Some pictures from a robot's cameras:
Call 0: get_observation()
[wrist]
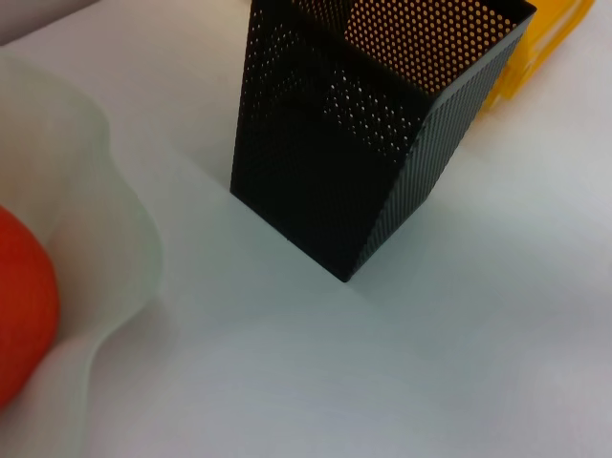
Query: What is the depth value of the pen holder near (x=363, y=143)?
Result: 7.9 inches
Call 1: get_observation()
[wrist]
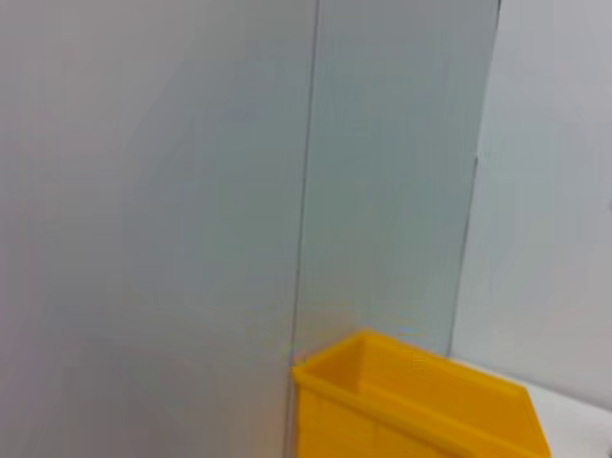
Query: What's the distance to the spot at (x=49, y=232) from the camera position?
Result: 13.8 inches
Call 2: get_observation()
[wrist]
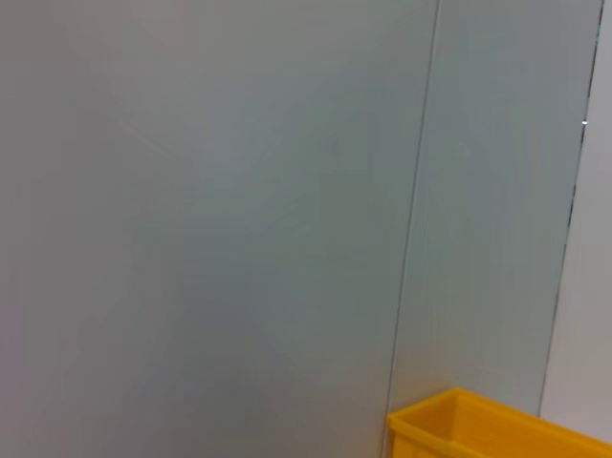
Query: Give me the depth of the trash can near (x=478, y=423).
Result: 25.7 inches
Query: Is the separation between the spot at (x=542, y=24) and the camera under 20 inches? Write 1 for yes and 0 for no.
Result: 0
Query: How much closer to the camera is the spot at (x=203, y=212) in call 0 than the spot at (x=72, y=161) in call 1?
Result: 3.4 inches
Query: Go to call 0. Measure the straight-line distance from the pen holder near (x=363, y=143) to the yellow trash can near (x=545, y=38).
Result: 6.2 inches
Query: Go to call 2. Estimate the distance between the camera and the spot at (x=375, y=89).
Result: 19.4 inches
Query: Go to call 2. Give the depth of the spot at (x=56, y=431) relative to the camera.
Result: 13.5 inches
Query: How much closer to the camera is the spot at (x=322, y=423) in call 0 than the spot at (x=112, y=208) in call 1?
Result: 6.3 inches
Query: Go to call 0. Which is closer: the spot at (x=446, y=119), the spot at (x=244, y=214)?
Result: The spot at (x=446, y=119)
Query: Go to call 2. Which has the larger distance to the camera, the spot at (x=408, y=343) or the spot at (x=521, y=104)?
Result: The spot at (x=521, y=104)
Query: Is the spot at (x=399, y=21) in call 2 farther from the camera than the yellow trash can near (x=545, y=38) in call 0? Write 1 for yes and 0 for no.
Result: 1
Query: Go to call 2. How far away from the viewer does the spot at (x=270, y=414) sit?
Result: 18.3 inches
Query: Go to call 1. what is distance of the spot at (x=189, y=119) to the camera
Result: 16.3 inches
